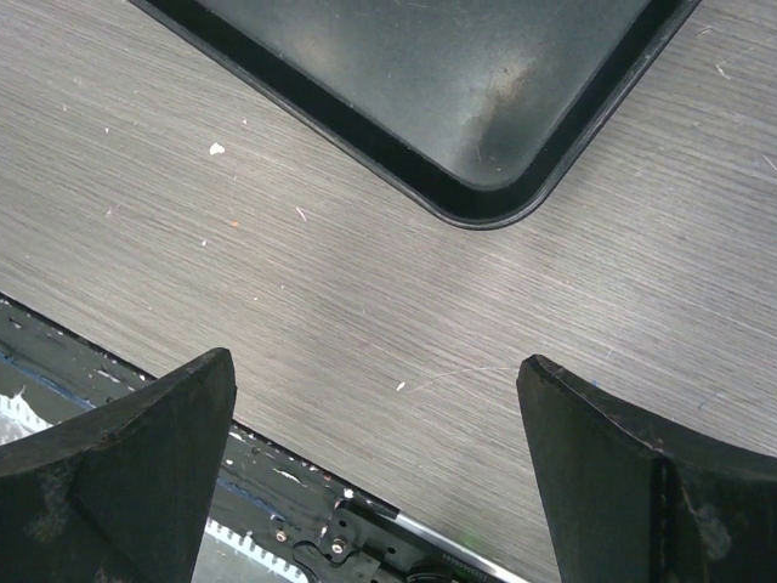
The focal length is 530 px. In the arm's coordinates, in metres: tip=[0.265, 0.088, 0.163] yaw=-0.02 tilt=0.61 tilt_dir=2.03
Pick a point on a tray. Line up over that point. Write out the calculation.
Tray: pixel (461, 91)
Going straight down, the gripper lands at: (466, 240)
Gap right in the image ≈ -0.006 m
Gap up in the image ≈ 0.077 m
Image right, in the arm's axes = (cos(yaw), sin(yaw)) = (cos(-0.02), sin(-0.02)) = (1.000, -0.020)
Image up, in the arm's axes = (-sin(yaw), cos(yaw)) = (0.020, 1.000)
Move = gap right × image right + gap up × image up = -0.006 × (1.000, -0.020) + 0.077 × (0.020, 1.000) = (-0.004, 0.077) m
New position = tip + move = (0.265, 0.088) + (-0.004, 0.077) = (0.261, 0.165) m
Distance to move = √((-0.004)² + 0.077²) = 0.077 m
Lined up already (within 0.02 m)? 0.077 ≥ 0.02, so no
